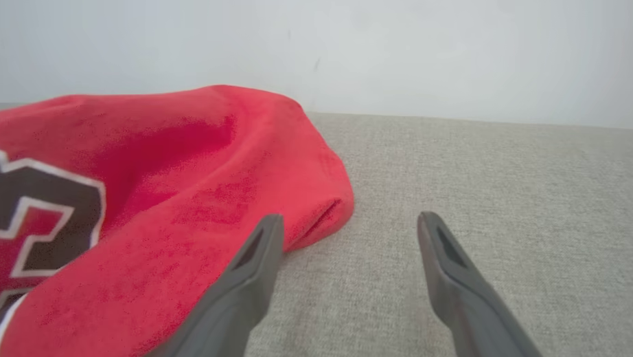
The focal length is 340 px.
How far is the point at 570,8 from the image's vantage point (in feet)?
1.157

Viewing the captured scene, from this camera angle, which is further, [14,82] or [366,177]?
[14,82]

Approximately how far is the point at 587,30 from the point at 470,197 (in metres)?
0.322

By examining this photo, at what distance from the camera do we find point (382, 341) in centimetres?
13.4

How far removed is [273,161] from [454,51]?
0.318 meters

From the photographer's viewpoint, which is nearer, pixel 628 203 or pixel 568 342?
pixel 568 342

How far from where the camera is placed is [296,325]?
0.145 m

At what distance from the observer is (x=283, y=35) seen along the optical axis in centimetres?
46.0

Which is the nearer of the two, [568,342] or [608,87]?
[568,342]

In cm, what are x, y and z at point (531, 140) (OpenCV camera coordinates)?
(18.1, -3.3, 26.4)

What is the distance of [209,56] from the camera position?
50.0cm

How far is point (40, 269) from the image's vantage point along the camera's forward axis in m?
0.142

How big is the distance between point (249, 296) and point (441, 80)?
42.4 centimetres

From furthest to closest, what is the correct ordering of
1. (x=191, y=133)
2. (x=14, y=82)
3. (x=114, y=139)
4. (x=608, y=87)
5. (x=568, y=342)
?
(x=14, y=82) → (x=608, y=87) → (x=191, y=133) → (x=114, y=139) → (x=568, y=342)

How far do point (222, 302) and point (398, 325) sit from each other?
0.298ft

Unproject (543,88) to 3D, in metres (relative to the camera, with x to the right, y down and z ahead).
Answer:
(0.289, -0.117, 0.401)

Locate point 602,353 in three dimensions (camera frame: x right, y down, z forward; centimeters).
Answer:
(11.9, 7.3, 11.6)

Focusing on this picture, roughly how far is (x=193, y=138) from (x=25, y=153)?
0.258 feet

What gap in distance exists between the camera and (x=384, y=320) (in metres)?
0.141

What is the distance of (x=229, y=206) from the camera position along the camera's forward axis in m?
0.182

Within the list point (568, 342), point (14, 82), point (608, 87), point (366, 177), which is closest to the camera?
point (568, 342)

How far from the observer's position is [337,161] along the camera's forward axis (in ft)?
0.765

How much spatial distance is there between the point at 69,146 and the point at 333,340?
0.448 ft
